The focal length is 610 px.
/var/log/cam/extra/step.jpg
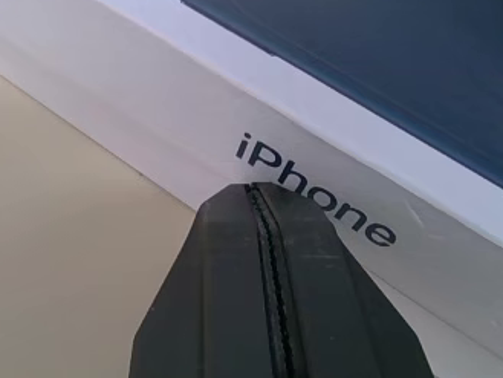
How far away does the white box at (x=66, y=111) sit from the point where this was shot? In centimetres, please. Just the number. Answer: 12.2
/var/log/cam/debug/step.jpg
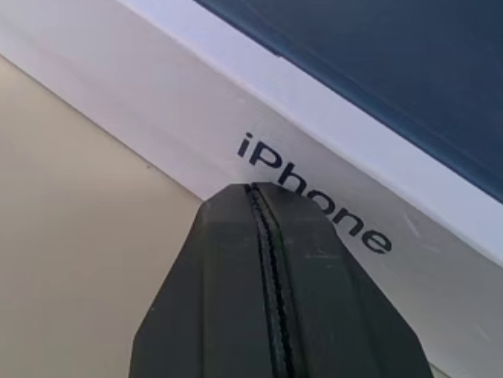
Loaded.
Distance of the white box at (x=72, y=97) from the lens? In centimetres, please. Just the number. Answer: 11.7
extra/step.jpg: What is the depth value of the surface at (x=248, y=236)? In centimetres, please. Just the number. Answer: 7.8
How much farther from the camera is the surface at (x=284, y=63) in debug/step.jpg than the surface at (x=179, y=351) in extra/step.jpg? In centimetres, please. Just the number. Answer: 2.5
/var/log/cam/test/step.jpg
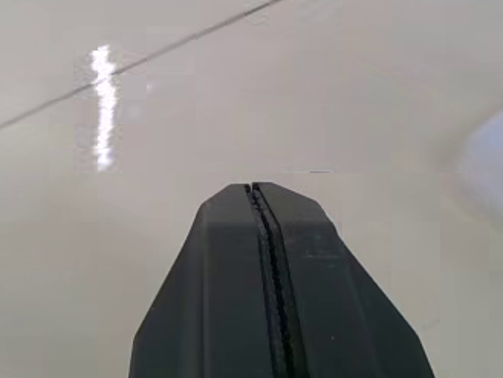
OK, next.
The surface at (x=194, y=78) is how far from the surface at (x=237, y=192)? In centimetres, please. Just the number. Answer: 16.6
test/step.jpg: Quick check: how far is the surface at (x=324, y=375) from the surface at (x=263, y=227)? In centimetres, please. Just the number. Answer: 2.2
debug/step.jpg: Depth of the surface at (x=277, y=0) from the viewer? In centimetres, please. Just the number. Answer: 9.5
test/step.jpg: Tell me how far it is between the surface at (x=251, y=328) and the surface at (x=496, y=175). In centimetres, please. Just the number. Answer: 17.5
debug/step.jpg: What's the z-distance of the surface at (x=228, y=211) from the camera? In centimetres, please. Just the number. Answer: 8.1
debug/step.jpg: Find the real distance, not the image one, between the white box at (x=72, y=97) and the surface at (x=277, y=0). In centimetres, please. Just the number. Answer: 4.7
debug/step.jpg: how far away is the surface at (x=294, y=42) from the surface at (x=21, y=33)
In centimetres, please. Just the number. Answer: 5.5
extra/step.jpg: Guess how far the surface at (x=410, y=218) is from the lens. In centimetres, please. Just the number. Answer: 8.7
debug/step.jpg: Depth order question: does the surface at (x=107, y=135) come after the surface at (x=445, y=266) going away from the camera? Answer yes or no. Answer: yes
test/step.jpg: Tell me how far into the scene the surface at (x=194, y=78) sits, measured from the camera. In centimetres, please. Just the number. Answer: 24.9
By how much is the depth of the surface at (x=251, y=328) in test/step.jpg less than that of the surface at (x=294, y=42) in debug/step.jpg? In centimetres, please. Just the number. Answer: 2.7
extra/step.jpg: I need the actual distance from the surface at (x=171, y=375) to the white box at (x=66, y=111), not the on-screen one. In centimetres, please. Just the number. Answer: 7.7
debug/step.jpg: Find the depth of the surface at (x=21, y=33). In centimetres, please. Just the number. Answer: 11.1
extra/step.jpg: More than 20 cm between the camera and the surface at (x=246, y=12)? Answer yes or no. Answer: no
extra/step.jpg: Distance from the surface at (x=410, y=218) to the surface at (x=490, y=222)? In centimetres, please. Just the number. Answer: 1.0
